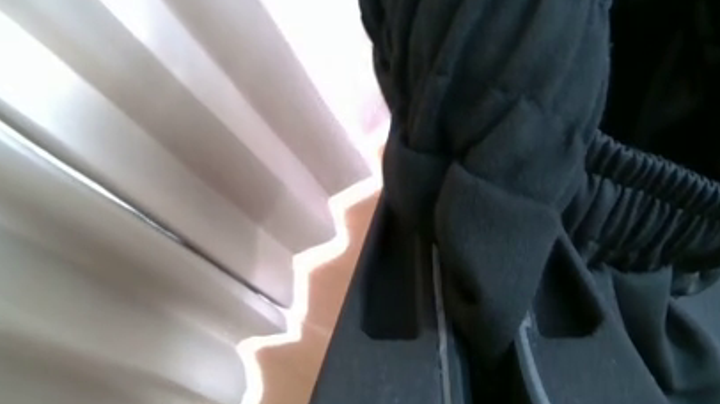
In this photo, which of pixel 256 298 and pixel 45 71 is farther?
pixel 256 298

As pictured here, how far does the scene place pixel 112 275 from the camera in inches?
38.42

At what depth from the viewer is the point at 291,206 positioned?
126.8 centimetres

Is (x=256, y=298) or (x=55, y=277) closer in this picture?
(x=55, y=277)

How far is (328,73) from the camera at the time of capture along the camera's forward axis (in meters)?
1.170

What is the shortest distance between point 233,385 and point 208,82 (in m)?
0.734

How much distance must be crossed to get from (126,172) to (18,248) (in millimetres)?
178

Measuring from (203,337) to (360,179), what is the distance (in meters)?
0.506

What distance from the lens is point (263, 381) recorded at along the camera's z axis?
1417 millimetres

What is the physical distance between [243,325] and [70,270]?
488mm

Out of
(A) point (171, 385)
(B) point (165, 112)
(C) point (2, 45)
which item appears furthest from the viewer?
(A) point (171, 385)

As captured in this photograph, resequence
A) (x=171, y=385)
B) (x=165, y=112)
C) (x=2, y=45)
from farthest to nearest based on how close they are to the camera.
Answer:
(x=171, y=385) → (x=165, y=112) → (x=2, y=45)

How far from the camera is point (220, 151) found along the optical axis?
1041mm

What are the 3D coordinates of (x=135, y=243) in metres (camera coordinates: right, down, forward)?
(-0.366, 0.068, 0.979)

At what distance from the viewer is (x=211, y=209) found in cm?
108.5

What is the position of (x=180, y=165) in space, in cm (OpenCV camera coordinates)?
(-29.7, -6.1, 98.5)

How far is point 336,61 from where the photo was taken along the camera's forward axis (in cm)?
116.8

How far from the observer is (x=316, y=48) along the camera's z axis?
111.1cm

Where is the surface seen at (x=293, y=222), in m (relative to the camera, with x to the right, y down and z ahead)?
(-0.145, 0.046, 1.297)

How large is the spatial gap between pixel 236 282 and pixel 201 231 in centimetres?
17.9

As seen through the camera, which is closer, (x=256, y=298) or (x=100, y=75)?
(x=100, y=75)

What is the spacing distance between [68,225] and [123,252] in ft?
0.370

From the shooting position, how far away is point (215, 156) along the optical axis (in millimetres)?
1038
